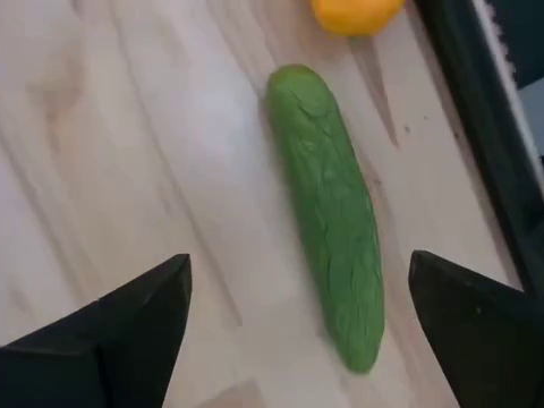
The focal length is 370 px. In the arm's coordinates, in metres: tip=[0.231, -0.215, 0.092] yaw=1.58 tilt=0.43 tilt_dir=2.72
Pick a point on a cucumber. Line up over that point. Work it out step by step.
Cucumber: at (331, 204)
Spot straight below the gripper: (247, 243)
Error right in the picture: about 0.036 m
Error up in the picture: about 0.022 m
Picture right, in the arm's axes = (cos(yaw), sin(yaw)) = (cos(1.58), sin(1.58)) = (-0.009, 1.000)
Picture up, in the arm's axes = (-sin(yaw), cos(yaw)) = (-1.000, -0.009)
Move = error right * picture right + error up * picture up = 0.036 * (-0.009, 1.000) + 0.022 * (-1.000, -0.009) = (-0.022, 0.036) m
Goal = tip + move = (0.231, -0.215) + (-0.022, 0.036) = (0.209, -0.179) m
Length of the move = sqrt((-0.022)^2 + 0.036^2) = 0.042 m
Lined up to begin with (within 0.02 m)? 0.042 >= 0.02, so no
